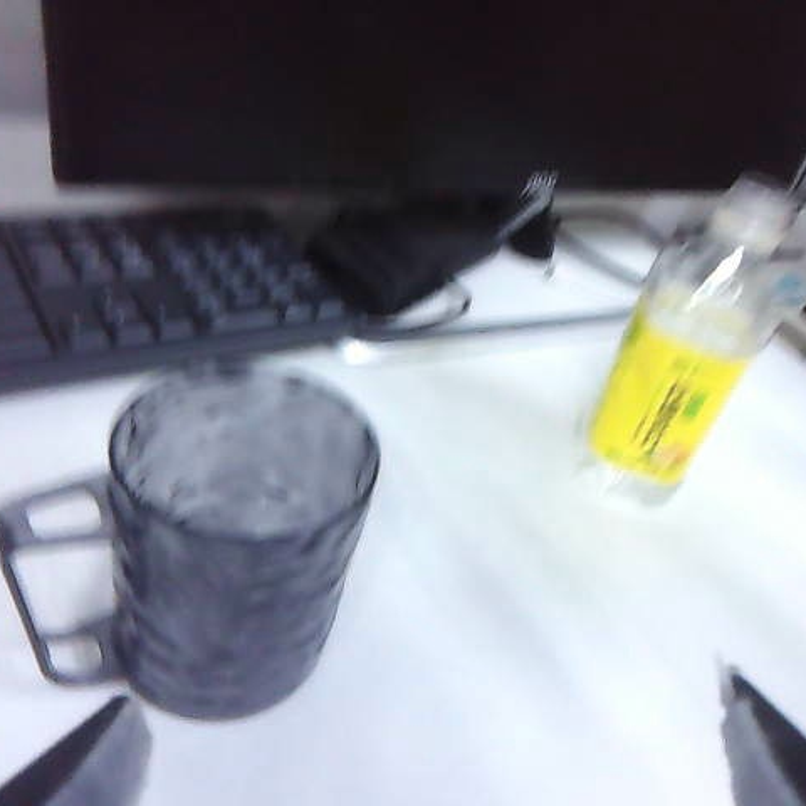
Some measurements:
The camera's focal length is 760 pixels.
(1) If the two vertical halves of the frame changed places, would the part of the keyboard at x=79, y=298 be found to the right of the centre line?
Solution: yes
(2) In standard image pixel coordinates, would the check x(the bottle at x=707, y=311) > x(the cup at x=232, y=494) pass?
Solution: yes
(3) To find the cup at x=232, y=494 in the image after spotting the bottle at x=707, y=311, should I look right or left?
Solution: left
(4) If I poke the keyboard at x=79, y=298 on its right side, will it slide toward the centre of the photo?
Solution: no
